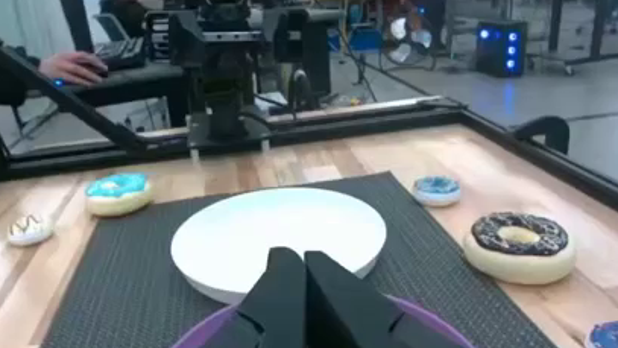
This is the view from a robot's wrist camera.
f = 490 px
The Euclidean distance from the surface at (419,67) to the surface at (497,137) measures 145 inches.
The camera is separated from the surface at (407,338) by 3 inches.
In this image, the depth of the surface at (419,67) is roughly 167 inches.
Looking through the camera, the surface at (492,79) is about 165 inches away.
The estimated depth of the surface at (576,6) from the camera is 157 inches.
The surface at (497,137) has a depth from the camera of 28 inches.
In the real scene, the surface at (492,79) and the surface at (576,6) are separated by 30 inches, point to point.
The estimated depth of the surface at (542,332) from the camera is 14 inches.
